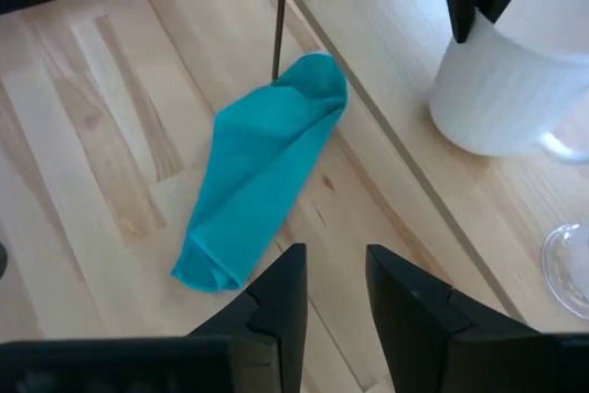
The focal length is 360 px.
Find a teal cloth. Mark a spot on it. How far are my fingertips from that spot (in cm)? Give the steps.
Where the fingertips would meet: at (346, 259), depth ≈ 10.9 cm
Teal cloth: at (258, 176), depth ≈ 37.8 cm
Ahead = object depth - fingertip depth = 37.8 - 10.9 = 26.9 cm
Right of the fingertips ≈ -6.6 cm
Down from the fingertips ≈ -4.2 cm
Distance = √(ahead² + right² + down²) = √(26.9² + (-6.6)² + (-4.2)²) = 28.0 cm
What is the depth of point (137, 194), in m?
0.375
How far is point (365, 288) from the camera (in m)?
0.374
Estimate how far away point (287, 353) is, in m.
0.061
